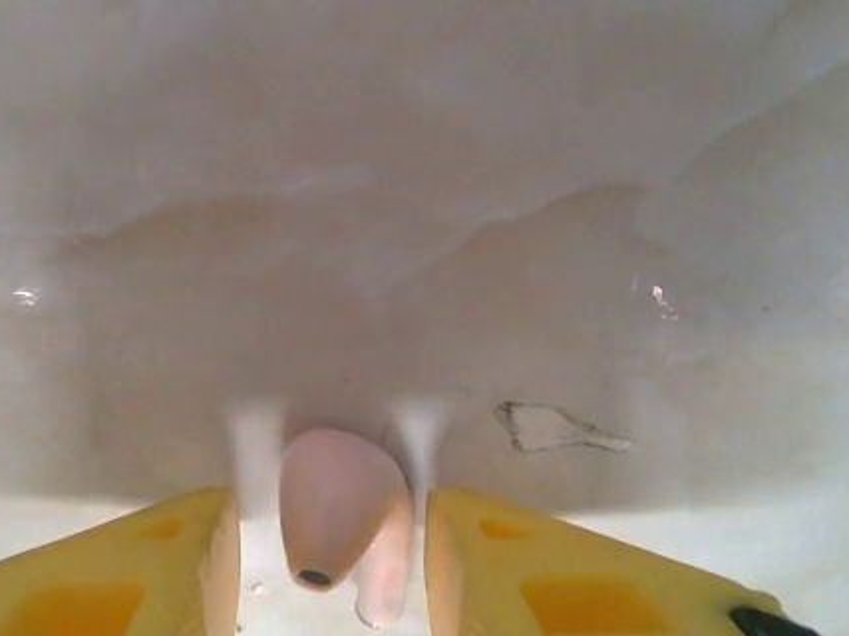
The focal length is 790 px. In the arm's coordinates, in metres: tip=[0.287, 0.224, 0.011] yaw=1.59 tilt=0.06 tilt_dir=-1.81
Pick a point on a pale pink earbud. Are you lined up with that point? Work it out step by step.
Pale pink earbud: at (335, 505)
Going straight down, the gripper lands at: (333, 526)
Error right in the image: about 0.000 m
Error up in the image: about 0.008 m
Image right, in the arm's axes = (cos(yaw), sin(yaw)) = (cos(1.59), sin(1.59)) = (-0.019, 1.000)
Image up, in the arm's axes = (-sin(yaw), cos(yaw)) = (-1.000, -0.019)
Move = error right * image right + error up * image up = 0.000 * (-0.019, 1.000) + 0.008 * (-1.000, -0.019) = (-0.008, 0.000) m
Goal = tip + move = (0.287, 0.224) + (-0.008, 0.000) = (0.279, 0.224) m
Length of the move = sqrt((-0.008)^2 + 0.000^2) = 0.008 m
Lined up (within 0.02 m)? 0.008 < 0.02, so yes
